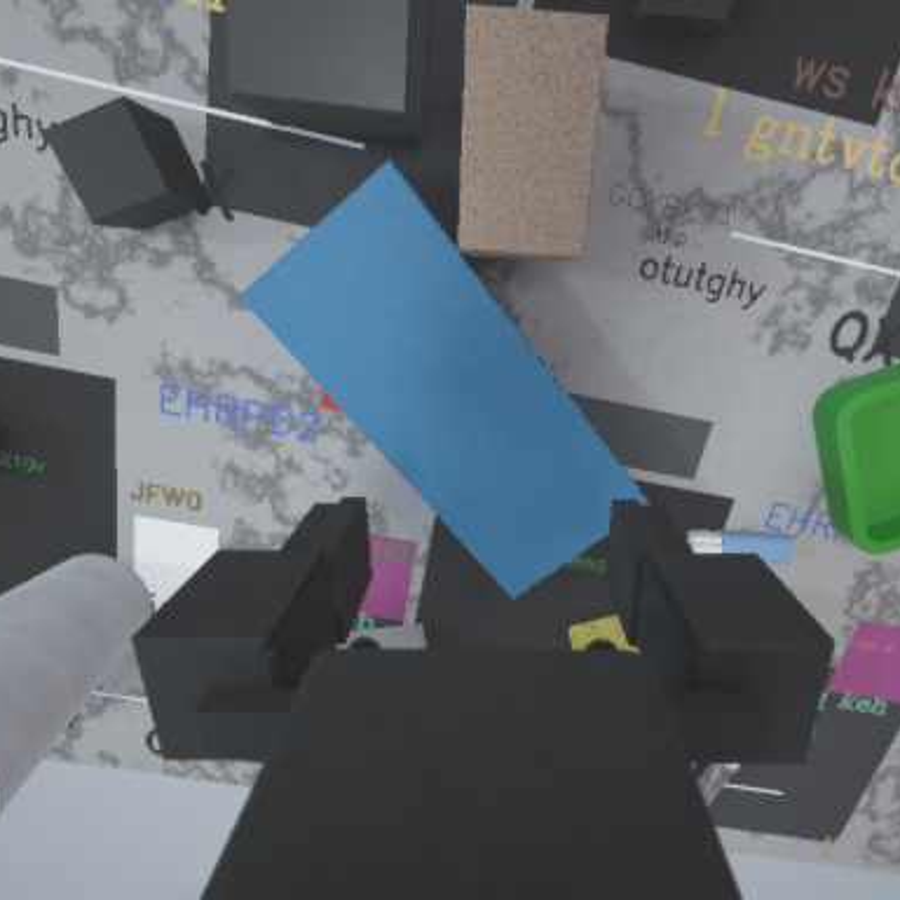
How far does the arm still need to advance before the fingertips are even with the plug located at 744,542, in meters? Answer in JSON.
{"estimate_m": 0.112}
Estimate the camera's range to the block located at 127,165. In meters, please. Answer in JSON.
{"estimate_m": 0.190}
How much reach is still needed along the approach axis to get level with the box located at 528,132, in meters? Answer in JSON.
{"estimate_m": 0.060}
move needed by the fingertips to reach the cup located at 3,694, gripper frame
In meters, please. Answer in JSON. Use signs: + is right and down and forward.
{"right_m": -0.175, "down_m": 0.078, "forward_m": 0.028}
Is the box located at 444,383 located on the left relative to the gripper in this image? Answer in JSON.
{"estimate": true}
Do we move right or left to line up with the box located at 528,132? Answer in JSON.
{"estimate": "right"}
